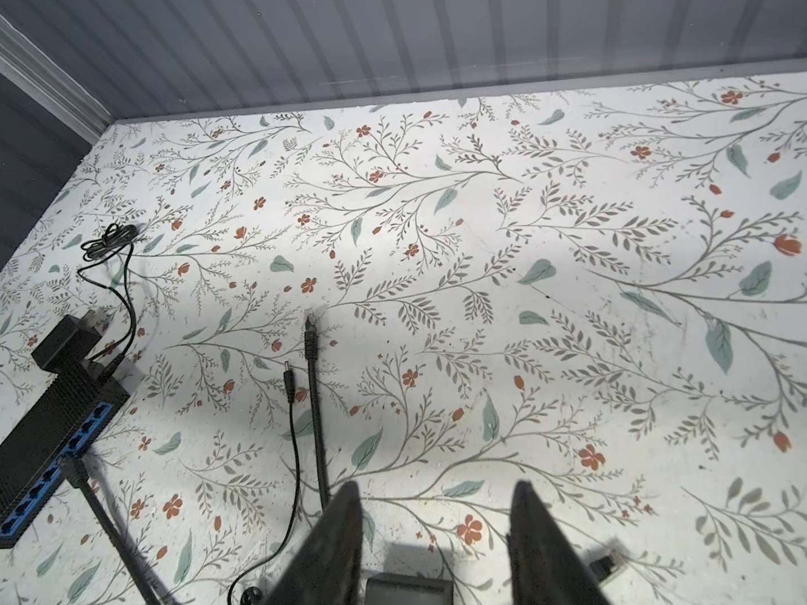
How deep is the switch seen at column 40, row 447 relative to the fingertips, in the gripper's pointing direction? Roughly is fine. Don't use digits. seven inches
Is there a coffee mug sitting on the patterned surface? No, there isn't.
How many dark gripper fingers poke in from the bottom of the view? There are two gripper fingers.
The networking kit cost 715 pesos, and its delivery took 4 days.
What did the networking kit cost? 715 pesos.
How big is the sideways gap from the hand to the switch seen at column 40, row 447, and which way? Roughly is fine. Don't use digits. left: fourteen inches
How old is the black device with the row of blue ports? Can't tell from the photo.
